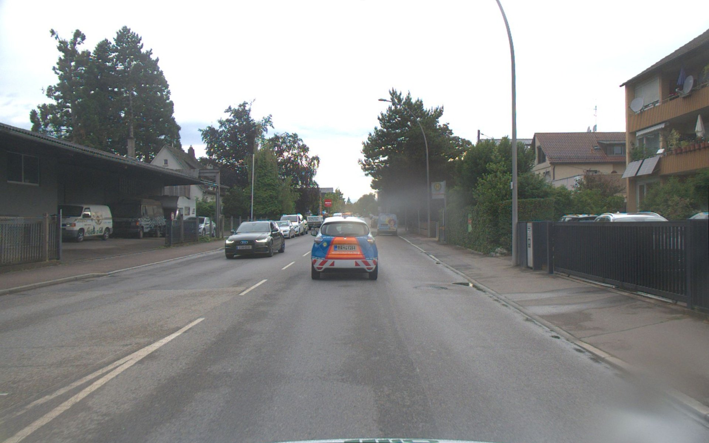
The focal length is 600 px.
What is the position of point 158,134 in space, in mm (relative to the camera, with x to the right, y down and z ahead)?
(-26766, -10529, 78992)

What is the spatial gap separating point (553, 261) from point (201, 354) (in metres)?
13.9

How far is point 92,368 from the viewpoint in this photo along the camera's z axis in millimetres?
6078

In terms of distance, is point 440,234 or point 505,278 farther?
point 440,234

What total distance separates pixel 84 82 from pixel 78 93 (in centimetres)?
312

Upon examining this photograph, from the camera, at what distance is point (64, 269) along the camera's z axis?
18.2 meters

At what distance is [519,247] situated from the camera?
60.5 feet

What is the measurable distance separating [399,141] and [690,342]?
159ft

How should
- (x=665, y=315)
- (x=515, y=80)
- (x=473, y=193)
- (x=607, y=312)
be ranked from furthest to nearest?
(x=473, y=193) > (x=515, y=80) > (x=607, y=312) > (x=665, y=315)

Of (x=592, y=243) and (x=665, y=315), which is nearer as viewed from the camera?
(x=665, y=315)

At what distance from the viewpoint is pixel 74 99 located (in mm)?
62233

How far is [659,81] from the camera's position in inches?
1318

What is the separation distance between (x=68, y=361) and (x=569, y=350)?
5666 millimetres

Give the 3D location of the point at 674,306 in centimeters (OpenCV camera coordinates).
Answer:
(498, 134, 945)

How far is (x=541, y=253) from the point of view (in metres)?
16.8

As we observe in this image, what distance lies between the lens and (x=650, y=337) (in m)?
7.47

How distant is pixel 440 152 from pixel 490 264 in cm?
3444

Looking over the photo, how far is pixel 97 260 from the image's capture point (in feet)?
71.0

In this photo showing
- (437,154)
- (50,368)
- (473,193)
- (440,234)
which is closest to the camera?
(50,368)

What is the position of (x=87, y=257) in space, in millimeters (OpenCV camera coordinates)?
(-10391, 1419, 22693)

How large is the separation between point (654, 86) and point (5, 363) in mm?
35719

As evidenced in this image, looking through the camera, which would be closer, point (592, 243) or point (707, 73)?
point (592, 243)

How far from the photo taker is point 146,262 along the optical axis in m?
22.0
